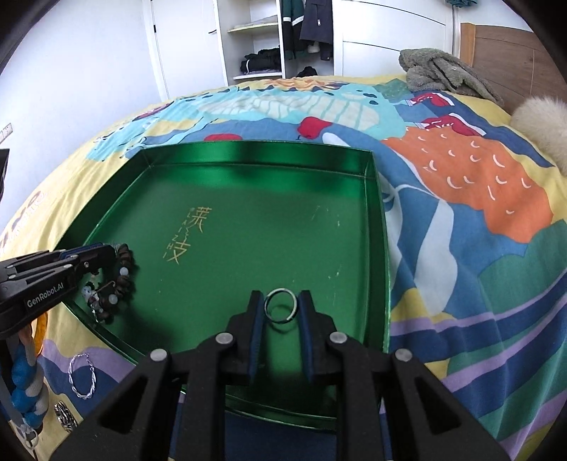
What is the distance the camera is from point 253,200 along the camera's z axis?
0.646ft

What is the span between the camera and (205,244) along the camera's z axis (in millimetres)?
168

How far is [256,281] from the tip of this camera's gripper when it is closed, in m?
0.024

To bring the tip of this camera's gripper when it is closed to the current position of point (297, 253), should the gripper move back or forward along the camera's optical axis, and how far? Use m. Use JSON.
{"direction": "forward", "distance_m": 0.027}

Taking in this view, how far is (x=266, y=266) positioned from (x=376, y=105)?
1.562 feet

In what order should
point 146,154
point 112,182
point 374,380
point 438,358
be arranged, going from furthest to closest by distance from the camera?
point 146,154
point 112,182
point 438,358
point 374,380

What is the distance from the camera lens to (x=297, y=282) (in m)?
0.141

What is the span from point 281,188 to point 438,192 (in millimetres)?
156

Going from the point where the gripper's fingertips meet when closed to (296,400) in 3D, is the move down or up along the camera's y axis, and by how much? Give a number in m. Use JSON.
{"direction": "down", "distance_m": 0.050}

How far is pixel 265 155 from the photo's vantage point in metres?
0.220

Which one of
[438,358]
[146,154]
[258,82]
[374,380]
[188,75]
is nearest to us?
[374,380]

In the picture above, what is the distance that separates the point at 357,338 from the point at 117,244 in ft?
0.714

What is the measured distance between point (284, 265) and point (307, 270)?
17 millimetres

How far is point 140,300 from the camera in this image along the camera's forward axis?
13.6 centimetres

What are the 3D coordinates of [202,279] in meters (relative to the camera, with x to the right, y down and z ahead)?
(-0.056, 0.029, 0.147)

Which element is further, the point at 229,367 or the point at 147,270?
the point at 147,270

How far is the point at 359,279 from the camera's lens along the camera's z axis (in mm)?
139

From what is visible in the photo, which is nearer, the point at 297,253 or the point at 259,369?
the point at 259,369

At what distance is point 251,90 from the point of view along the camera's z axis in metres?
0.561

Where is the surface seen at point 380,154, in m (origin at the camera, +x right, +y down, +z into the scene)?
(0.104, -0.087, 0.196)

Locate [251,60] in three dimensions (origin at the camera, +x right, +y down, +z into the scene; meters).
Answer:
(-0.201, -1.248, 1.136)

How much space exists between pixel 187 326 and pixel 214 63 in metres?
2.229

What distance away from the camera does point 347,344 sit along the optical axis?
0.233ft

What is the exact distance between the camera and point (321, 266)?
148mm

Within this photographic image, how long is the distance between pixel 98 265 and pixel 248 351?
0.145 metres

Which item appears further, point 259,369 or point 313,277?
point 313,277

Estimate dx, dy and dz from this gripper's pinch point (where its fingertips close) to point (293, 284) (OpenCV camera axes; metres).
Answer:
(0.008, -0.006, 0.011)
